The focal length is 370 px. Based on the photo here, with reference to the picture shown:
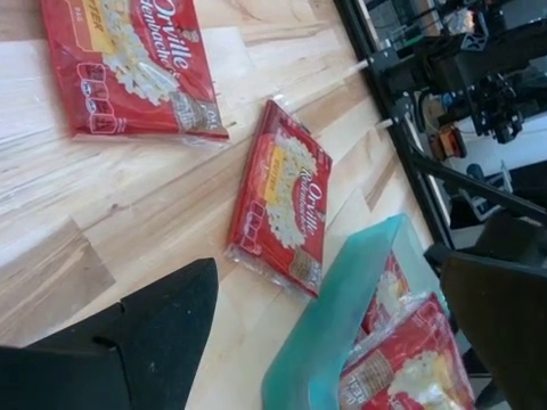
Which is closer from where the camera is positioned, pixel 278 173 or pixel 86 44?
pixel 86 44

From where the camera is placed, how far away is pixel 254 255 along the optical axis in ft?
0.920

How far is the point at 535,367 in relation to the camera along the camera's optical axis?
0.068 meters

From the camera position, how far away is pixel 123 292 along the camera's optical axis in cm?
20.4

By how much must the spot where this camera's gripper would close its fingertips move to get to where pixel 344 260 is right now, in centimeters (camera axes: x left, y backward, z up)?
(-6.0, -28.3, -3.9)

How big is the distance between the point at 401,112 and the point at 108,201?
570 mm

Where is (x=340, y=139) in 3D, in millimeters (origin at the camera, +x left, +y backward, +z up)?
(-90, -489, 87)

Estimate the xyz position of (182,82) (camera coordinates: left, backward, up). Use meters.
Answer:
(0.060, -0.252, 0.082)

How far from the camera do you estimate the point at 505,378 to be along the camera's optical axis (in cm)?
7.7

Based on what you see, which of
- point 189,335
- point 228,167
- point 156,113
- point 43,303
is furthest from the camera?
point 228,167

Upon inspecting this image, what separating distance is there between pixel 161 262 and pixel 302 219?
146 millimetres

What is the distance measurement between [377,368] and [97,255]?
204mm

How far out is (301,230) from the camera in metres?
0.330

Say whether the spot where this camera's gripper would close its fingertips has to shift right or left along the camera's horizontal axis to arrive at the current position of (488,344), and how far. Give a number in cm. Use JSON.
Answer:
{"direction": "right", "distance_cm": 3.3}

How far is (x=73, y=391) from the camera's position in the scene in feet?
0.166

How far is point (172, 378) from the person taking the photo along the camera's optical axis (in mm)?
78

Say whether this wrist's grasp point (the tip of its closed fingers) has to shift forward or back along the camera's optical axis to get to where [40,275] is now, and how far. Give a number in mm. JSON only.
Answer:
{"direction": "forward", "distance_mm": 66}

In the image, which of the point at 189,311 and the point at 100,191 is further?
the point at 100,191

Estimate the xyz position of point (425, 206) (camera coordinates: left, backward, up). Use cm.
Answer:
(-30.3, -71.7, -0.3)

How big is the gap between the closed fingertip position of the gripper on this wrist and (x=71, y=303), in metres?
0.137

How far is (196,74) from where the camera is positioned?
0.863 feet

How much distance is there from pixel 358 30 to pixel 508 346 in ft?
2.085

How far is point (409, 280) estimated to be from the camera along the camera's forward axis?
37.1 cm

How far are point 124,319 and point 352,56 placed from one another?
0.630 meters

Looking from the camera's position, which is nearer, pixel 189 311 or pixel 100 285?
pixel 189 311

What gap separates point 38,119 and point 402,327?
28.0cm

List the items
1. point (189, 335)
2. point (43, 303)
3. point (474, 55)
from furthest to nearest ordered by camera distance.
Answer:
1. point (474, 55)
2. point (43, 303)
3. point (189, 335)
